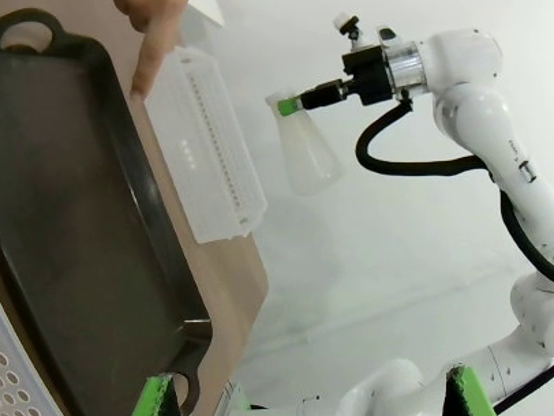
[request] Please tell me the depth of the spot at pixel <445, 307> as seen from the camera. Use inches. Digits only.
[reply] 60.5
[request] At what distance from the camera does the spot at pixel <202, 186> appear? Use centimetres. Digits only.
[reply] 69.1
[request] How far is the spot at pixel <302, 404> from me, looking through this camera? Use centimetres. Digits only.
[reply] 96.6
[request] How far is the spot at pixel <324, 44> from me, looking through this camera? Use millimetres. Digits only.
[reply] 1388
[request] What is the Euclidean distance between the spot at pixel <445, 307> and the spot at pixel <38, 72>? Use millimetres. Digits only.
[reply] 1427
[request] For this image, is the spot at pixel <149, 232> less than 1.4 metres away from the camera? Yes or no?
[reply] Yes.
